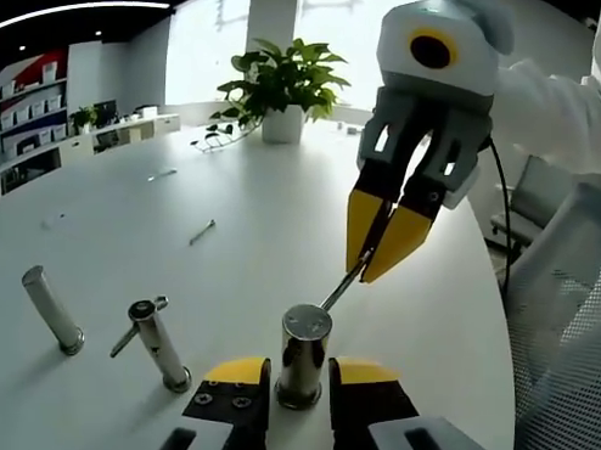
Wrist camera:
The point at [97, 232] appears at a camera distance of 0.252 m.
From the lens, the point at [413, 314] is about 0.187 m away.
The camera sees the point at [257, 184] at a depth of 0.426 m.
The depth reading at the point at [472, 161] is 0.123 m.
